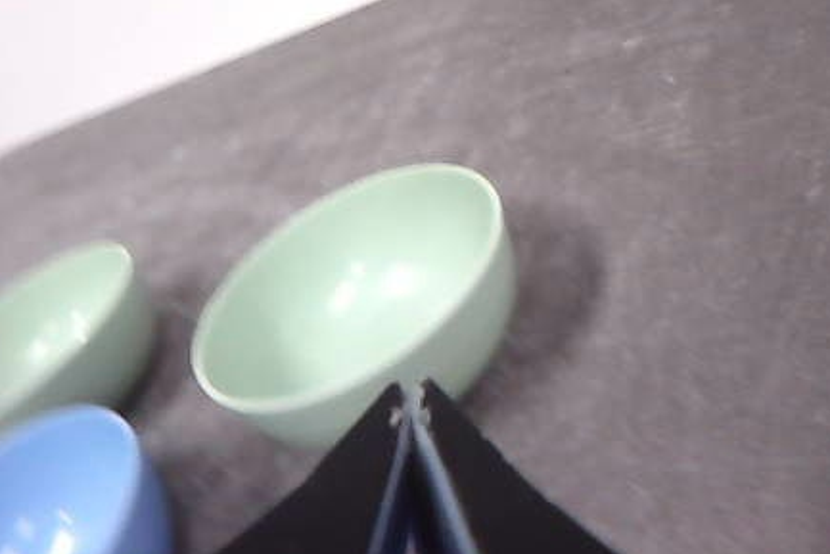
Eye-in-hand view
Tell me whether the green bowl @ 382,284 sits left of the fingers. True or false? True.
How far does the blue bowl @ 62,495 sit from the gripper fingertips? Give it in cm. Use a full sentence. Right now, the blue bowl @ 62,495 is 28.8 cm from the gripper tips.
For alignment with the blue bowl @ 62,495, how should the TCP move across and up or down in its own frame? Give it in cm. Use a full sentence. The in-plane displacement from the gripper axis to the blue bowl @ 62,495 amounts to 14.7 cm left and 16.1 cm down.
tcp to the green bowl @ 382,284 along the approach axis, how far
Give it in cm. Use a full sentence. The forward offset of the green bowl @ 382,284 from the gripper's fingertips along the gripper's pointing direction is 25.1 cm.
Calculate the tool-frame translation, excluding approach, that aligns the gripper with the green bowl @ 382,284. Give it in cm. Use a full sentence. To line the gripper up with the green bowl @ 382,284 in its own frame, it should move 1.3 cm left and 9.3 cm down.
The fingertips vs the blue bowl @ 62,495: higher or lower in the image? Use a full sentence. In the image, the fingertips appear higher than the blue bowl @ 62,495.
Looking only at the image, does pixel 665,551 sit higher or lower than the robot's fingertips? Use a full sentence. Pixel 665,551 is lower in the image.
